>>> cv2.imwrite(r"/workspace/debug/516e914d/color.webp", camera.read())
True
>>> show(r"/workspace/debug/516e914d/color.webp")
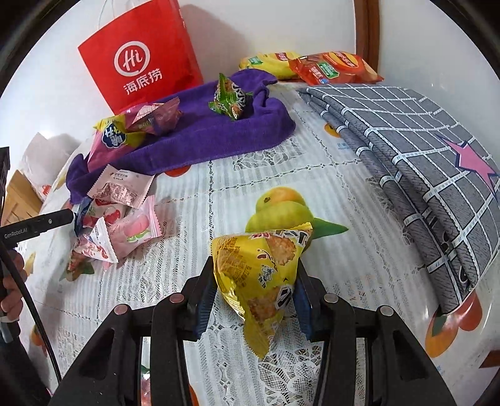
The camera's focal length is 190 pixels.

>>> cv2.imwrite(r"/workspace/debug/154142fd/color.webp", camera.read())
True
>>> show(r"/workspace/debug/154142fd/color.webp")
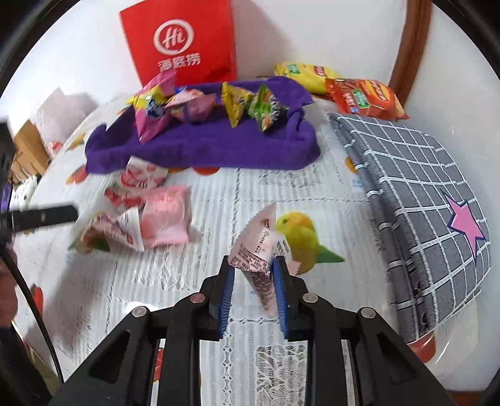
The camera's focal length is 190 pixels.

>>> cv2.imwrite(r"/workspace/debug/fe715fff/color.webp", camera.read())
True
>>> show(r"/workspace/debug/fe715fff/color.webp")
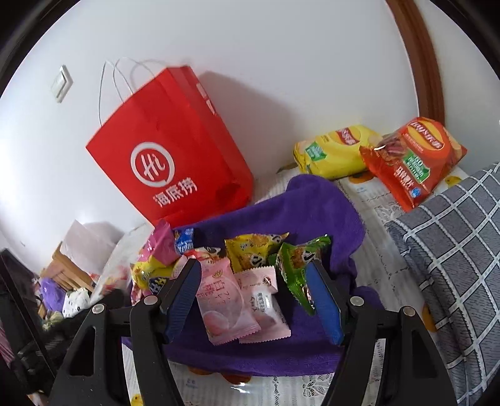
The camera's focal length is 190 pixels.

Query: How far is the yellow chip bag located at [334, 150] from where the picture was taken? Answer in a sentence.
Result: Its depth is about 28.4cm.
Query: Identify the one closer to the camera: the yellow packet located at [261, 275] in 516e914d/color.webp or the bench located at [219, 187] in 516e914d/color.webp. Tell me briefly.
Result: Should be the yellow packet.
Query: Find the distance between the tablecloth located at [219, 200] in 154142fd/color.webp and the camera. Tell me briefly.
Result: Roughly 20.5cm from the viewpoint.
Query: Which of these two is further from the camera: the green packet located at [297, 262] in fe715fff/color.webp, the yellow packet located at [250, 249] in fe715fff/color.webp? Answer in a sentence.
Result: The yellow packet, it's more distant.
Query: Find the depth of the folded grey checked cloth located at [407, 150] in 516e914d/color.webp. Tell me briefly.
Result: Looks like 13.1cm.
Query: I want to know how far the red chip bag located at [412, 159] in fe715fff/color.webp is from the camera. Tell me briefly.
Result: Estimated at 18.2cm.
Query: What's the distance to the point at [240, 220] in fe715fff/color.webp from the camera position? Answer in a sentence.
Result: The depth is 28.7cm.
